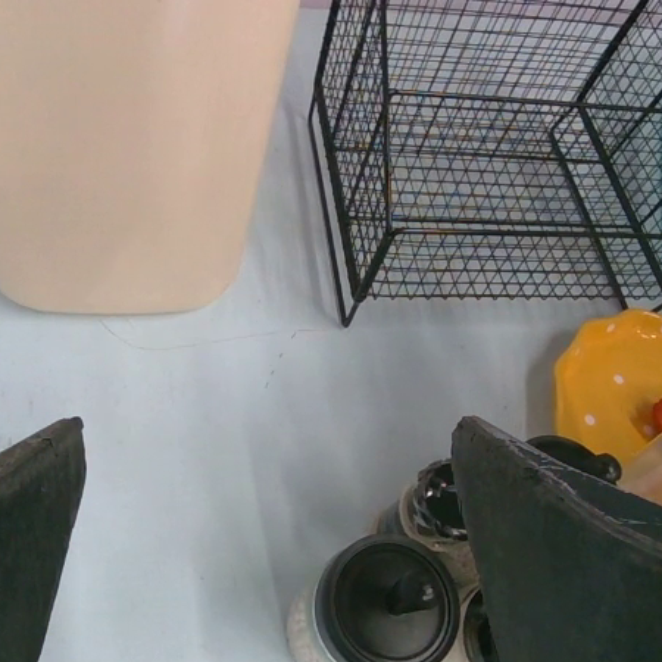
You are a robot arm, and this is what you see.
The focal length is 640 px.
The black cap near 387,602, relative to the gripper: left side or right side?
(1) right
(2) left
1

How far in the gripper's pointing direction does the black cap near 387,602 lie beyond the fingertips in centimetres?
1.2 centimetres

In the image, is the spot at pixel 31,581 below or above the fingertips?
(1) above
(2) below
2

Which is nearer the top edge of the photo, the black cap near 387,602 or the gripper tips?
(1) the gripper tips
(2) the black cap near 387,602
1

